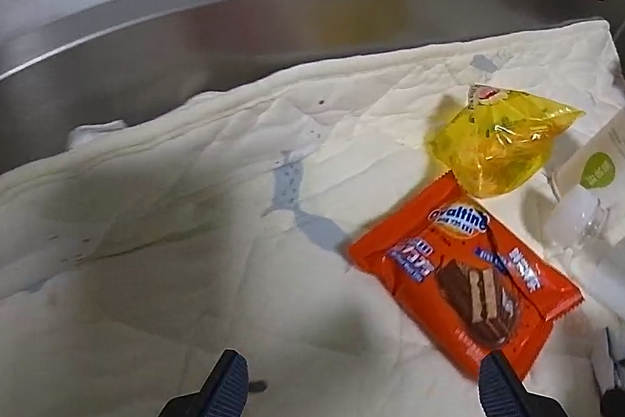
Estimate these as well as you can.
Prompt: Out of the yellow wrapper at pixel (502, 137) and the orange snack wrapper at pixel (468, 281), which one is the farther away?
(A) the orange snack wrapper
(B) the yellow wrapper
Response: B

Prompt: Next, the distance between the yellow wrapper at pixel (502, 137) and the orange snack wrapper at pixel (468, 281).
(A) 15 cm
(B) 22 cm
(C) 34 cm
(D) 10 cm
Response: D

